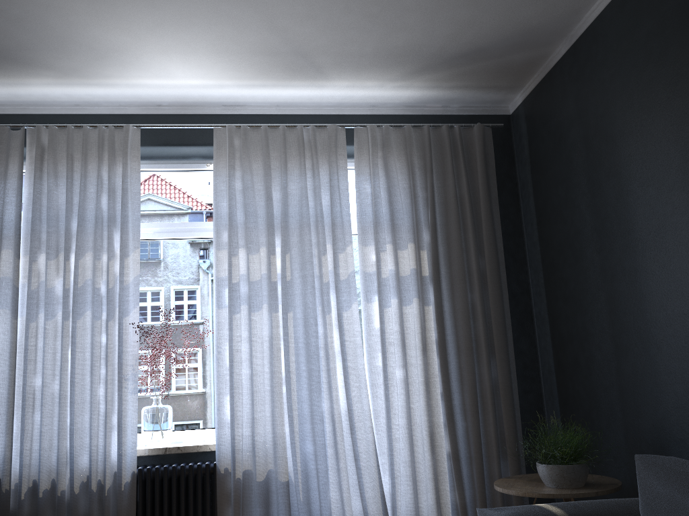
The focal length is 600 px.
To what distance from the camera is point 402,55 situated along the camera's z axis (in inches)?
137

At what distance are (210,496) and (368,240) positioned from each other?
69.6 inches

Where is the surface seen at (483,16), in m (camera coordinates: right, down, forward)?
(0.73, -1.32, 3.14)

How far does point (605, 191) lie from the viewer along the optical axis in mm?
3081

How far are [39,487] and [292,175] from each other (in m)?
2.27

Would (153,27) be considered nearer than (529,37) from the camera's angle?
Yes

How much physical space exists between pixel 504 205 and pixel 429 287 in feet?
2.92

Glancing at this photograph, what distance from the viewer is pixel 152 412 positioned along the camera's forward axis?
3517 millimetres

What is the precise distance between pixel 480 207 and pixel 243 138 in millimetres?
1574

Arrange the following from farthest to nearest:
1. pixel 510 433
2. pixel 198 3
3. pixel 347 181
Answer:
pixel 347 181, pixel 510 433, pixel 198 3

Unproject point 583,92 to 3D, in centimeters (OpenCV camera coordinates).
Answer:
(131, -96, 327)

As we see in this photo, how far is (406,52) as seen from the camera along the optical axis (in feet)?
11.3

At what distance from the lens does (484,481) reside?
11.4ft

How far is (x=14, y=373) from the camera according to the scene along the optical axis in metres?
3.31

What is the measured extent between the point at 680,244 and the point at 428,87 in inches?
76.0

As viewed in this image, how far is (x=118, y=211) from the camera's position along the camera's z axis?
360cm

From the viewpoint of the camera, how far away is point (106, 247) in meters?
3.53

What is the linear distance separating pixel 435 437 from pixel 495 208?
1.51m

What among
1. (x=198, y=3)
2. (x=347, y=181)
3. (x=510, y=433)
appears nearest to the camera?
(x=198, y=3)

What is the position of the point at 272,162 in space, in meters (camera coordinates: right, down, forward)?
(-0.46, -0.66, 3.76)

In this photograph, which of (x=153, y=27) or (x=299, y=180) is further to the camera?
(x=299, y=180)

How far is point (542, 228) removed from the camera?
12.5ft
